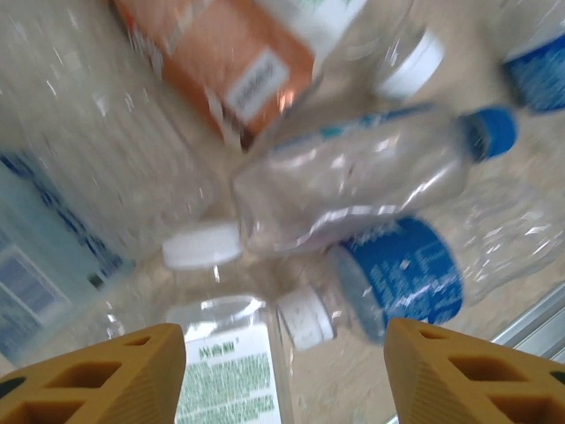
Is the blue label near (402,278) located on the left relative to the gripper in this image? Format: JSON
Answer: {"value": false}
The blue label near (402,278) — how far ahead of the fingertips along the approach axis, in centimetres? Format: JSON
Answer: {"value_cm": 7}
